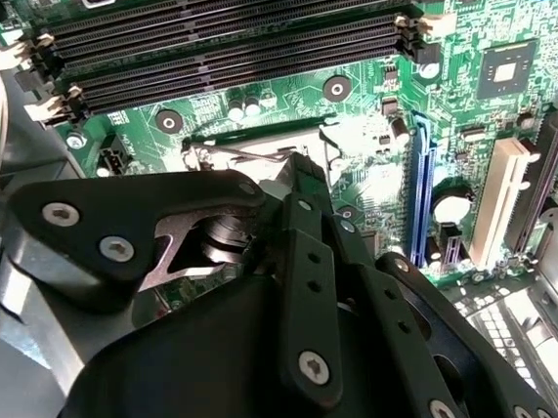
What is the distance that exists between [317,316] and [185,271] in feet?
0.150

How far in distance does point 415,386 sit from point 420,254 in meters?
0.172

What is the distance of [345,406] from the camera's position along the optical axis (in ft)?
0.225

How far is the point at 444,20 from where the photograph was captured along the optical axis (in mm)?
130

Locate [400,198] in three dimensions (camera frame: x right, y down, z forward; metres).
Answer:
(0.066, -0.006, 0.212)

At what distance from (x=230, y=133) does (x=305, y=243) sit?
0.310 feet

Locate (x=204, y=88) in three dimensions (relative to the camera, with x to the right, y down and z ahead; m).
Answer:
(-0.030, -0.049, 0.155)

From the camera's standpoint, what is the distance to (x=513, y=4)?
0.147m

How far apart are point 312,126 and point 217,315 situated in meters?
0.119

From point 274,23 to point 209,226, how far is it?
0.269ft

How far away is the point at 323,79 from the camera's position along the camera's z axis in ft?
0.535

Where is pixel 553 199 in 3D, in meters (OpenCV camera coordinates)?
(0.154, -0.005, 0.217)

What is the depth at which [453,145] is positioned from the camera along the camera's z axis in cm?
19.0

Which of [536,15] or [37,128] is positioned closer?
[536,15]

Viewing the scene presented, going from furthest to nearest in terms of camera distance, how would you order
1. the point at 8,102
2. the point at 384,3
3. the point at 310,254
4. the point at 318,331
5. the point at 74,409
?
the point at 8,102
the point at 384,3
the point at 310,254
the point at 318,331
the point at 74,409

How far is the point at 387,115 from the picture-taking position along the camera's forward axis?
0.176 meters

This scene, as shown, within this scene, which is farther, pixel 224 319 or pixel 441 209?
pixel 441 209

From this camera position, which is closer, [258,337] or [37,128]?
[258,337]

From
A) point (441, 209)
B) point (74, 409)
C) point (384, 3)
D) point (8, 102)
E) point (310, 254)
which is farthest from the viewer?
point (441, 209)

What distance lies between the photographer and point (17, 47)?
0.424 ft

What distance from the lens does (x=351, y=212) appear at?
0.215 meters

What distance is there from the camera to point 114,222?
3.15 inches

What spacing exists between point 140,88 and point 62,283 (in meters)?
0.106
